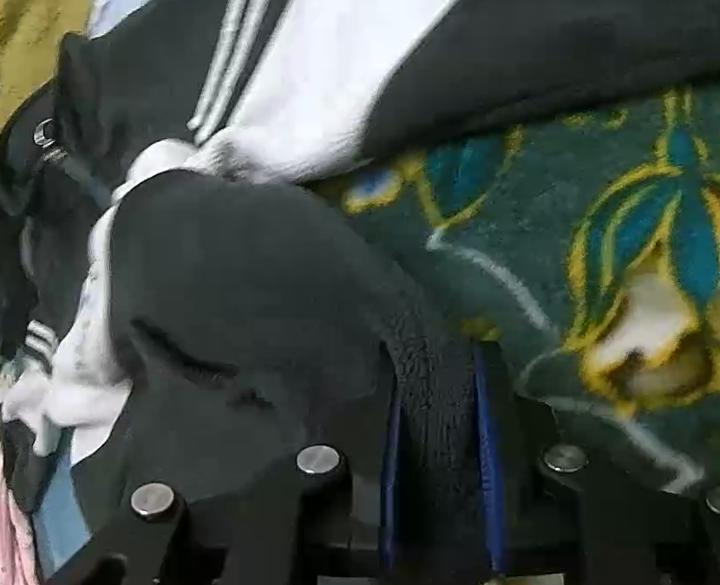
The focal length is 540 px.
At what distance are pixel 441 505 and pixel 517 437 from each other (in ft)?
0.083

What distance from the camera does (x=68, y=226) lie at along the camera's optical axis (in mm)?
429

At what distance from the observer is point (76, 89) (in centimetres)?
36.5

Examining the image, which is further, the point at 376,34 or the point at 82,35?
the point at 82,35

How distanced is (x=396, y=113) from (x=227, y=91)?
13.5cm

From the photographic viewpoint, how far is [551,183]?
0.156 m

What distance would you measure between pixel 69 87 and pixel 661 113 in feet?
1.382

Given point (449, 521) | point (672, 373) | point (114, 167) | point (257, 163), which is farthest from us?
point (114, 167)

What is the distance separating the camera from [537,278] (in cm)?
15.8

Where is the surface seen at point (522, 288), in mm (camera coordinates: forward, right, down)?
(161, 51, -1)

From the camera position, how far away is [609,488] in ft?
0.231

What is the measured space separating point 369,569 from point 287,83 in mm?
212

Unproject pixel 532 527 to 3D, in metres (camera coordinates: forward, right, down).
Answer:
(0.071, 0.024, 0.036)

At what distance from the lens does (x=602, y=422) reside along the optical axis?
0.141 metres

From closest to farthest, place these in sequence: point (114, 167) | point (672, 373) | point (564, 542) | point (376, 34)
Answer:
point (564, 542), point (672, 373), point (376, 34), point (114, 167)

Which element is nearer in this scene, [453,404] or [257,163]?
[453,404]

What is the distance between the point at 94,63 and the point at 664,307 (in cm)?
41.5

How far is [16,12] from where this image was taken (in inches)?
16.14

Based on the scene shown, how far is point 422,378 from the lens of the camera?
0.116 m

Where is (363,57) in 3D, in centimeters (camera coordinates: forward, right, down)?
(19.2, 0.0, -9.0)

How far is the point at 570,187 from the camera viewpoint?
0.151 m

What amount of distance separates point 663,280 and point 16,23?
58.7cm

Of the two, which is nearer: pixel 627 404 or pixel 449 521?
pixel 449 521
